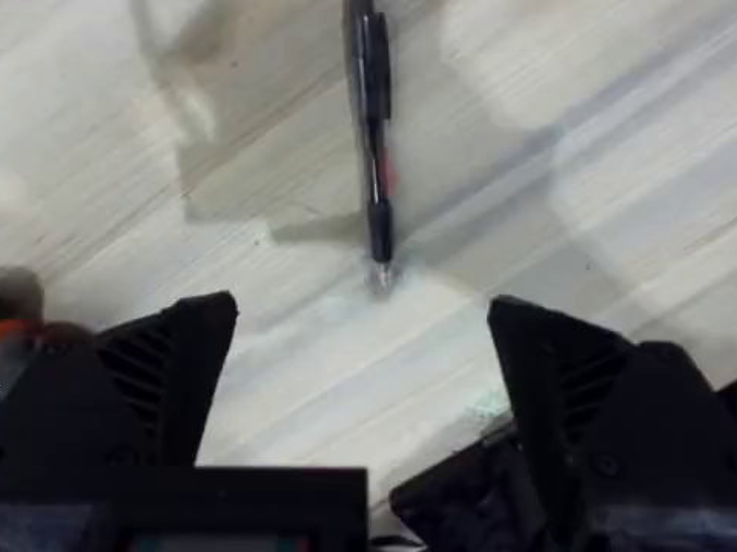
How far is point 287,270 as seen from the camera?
0.299 metres

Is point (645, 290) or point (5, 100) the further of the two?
point (645, 290)

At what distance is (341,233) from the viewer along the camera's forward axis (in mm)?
293

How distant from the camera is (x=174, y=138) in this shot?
0.259 meters

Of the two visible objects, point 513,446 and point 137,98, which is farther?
point 513,446

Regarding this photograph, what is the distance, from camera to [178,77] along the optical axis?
0.247m

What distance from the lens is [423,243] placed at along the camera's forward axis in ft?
0.992

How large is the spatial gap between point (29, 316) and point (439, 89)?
0.784 ft

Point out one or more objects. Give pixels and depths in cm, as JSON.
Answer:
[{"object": "pen", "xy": [375, 146], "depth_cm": 26.8}]

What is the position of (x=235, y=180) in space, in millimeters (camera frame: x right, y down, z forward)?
(-65, -47, 272)

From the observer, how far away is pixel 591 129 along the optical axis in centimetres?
28.5

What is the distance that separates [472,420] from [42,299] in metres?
0.263

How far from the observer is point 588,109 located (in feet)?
0.920

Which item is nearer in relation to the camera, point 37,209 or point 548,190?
point 37,209

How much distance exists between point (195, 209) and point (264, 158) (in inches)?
1.70

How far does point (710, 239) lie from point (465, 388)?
167 mm

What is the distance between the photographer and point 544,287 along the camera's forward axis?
0.327m

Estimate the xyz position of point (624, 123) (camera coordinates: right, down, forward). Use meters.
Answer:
(0.130, -0.078, 0.287)
